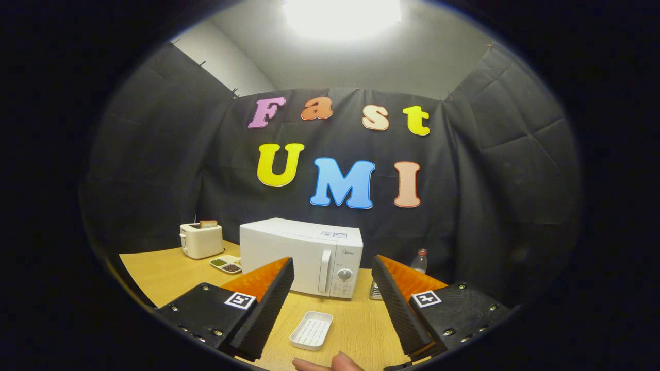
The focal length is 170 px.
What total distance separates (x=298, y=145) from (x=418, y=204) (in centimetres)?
76.0

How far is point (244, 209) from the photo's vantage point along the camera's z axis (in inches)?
34.61

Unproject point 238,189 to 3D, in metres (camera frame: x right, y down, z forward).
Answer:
(-0.584, -0.019, 0.902)

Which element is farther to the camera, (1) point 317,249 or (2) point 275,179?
(2) point 275,179

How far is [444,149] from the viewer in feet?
2.61

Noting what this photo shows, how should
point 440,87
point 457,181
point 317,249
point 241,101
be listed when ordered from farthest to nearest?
point 440,87 → point 241,101 → point 457,181 → point 317,249

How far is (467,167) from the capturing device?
2.195ft

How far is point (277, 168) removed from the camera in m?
0.91

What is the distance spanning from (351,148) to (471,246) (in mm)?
847

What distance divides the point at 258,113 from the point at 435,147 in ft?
3.94

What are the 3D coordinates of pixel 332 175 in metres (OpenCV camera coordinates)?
(-0.014, -0.100, 0.874)

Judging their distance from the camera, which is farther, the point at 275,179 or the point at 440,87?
the point at 440,87

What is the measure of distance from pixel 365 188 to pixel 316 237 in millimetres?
475

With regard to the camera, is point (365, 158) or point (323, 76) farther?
point (323, 76)

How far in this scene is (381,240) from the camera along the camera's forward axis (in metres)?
0.80

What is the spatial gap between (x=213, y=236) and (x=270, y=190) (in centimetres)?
42.7

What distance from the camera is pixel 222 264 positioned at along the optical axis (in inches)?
19.37

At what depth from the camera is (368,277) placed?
0.56 metres

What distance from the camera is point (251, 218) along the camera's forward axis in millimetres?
869

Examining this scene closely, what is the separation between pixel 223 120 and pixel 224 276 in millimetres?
1237

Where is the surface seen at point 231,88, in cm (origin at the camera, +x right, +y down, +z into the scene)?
(-91.2, -104.2, 98.6)

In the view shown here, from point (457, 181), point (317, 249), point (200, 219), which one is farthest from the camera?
point (200, 219)

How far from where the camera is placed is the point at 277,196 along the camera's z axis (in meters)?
0.88
